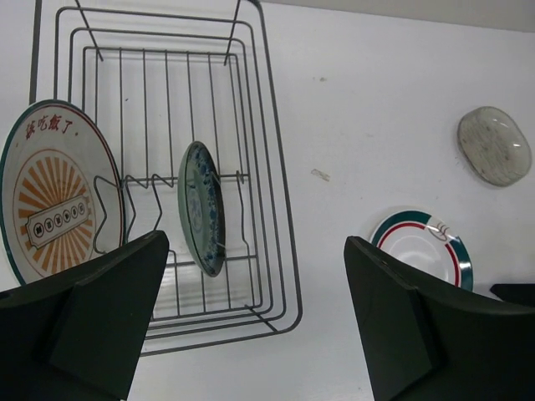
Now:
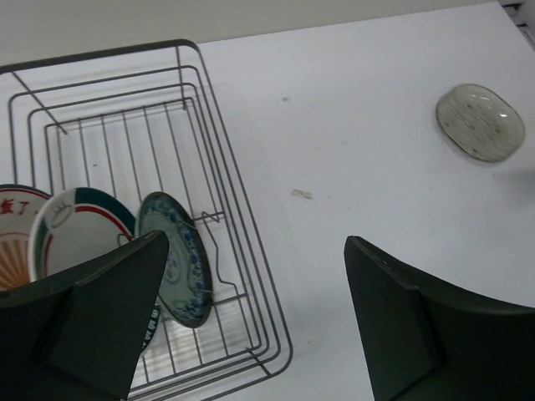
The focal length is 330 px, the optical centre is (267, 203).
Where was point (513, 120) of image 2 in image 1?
[523, 151]
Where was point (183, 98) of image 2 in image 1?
[228, 53]
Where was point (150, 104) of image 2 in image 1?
[194, 51]
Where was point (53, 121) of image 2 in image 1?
[93, 44]
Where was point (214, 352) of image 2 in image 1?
[218, 303]
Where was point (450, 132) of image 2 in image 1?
[466, 149]
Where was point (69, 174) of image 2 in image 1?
[102, 102]
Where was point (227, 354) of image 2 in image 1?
[230, 307]
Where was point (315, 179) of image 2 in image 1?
[338, 163]
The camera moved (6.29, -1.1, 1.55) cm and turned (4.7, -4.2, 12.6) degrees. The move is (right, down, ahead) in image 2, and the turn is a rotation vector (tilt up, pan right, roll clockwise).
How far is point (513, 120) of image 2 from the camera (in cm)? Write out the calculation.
In image 1: (523, 151)
Lens distortion: small
Without the rotation = (523, 151) rotated by (-4.7, 4.2, -12.6) degrees = (543, 117)
Parallax in x = 543 - 513 = 30 px
Pixels from centre = 543 - 267 = 276 px
Depth = (focal length * move right - pixels from centre * move ahead) / parallax = (330 * 6.29 - 276 * 1.55) / 30 = (2075.7 - 427.8) / 30 = 1647.9 / 30 = 54.9 cm
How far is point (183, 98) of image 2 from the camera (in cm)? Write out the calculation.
In image 1: (228, 53)
Lens distortion: small
Without the rotation = (228, 53) rotated by (-4.7, 4.2, -12.6) degrees = (225, 94)
Parallax in x = 225 - 183 = 42 px
Pixels from centre = 225 - 267 = -42 px
Depth = (focal length * move right - pixels from centre * move ahead) / parallax = (330 * 6.29 - (-42) * 1.55) / 42 = (2075.7 - (-65.1)) / 42 = 2140.8 / 42 = 51.0 cm
